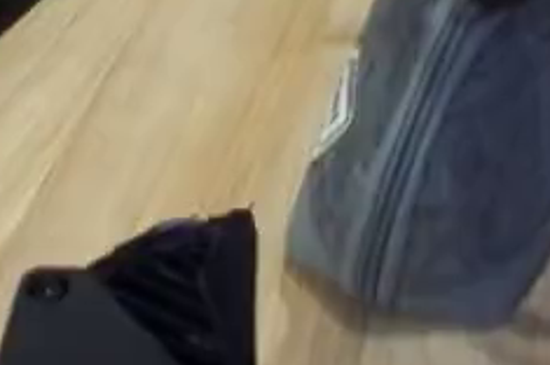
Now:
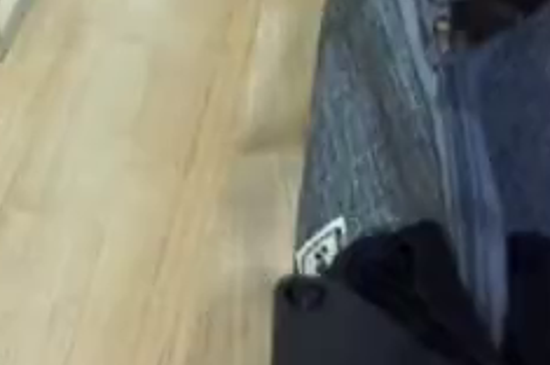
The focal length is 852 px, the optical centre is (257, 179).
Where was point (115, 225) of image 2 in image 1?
[210, 86]
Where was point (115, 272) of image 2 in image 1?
[205, 119]
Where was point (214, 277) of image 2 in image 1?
[288, 131]
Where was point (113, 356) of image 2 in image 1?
[196, 178]
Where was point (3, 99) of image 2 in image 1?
out of view
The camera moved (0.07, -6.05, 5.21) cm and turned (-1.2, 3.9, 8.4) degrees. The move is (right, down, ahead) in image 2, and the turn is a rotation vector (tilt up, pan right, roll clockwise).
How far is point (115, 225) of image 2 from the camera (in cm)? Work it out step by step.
Match in image 1: (210, 86)
Lens distortion: small
Corrected for the turn = (210, 86) rotated by (1.2, -3.9, -8.4) degrees = (137, 79)
Disparity in y = 79 - 225 = -146 px
Pixels from centre = 79 - 179 = -100 px
Depth = (focal length * move down - pixels from centre * move ahead) / disparity = (852 * (-6.05) - (-100) * 5.21) / (-146) = (-5154.6 - (-521)) / (-146) = -4633.6 / (-146) = 31.7 cm
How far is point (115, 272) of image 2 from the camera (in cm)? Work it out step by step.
Match in image 1: (205, 119)
Lens distortion: small
Corrected for the turn = (205, 119) rotated by (1.2, -3.9, -8.4) degrees = (137, 113)
Disparity in y = 113 - 272 = -159 px
Pixels from centre = 113 - 179 = -66 px
Depth = (focal length * move down - pixels from centre * move ahead) / disparity = (852 * (-6.05) - (-66) * 5.21) / (-159) = (-5154.6 - (-343.86)) / (-159) = -4810.74 / (-159) = 30.3 cm
